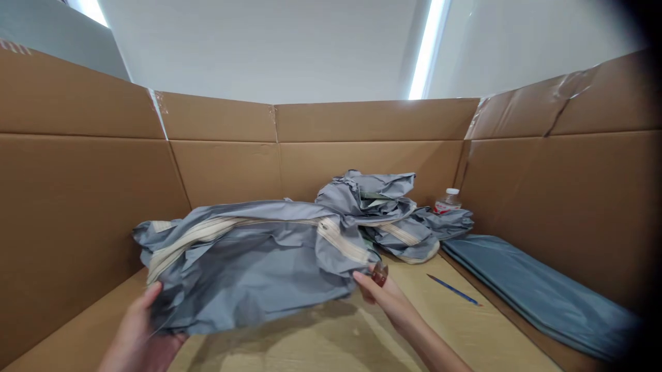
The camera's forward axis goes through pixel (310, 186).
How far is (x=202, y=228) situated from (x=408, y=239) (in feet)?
1.628

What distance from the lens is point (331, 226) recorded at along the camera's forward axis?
0.263 m

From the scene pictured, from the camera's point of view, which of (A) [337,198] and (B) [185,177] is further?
(B) [185,177]

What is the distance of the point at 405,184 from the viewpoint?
16.80 inches

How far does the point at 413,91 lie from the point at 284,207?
0.937 m

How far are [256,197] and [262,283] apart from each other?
557 millimetres

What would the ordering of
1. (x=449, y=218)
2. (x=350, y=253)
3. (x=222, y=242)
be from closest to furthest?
(x=222, y=242) → (x=350, y=253) → (x=449, y=218)

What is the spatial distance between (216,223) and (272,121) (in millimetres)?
586

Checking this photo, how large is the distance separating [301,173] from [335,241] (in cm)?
51.8

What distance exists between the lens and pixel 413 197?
0.717 metres

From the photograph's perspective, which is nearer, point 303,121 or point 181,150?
point 181,150

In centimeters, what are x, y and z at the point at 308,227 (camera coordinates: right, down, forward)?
(-0.4, 9.3, 27.7)

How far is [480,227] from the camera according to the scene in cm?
57.6

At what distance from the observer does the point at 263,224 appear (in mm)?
257

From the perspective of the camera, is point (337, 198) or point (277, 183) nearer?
point (337, 198)

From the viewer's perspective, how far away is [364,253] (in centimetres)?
29.4

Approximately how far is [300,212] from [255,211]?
2.70 inches

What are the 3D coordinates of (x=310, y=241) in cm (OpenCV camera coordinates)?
(0.0, 12.8, 28.4)

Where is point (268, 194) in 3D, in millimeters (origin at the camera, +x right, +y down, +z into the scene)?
(-197, 52, 770)

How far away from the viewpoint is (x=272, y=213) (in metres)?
0.243

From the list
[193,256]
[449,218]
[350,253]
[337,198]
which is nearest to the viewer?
[193,256]

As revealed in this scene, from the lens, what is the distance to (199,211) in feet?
0.658

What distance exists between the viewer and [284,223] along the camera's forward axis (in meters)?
0.266
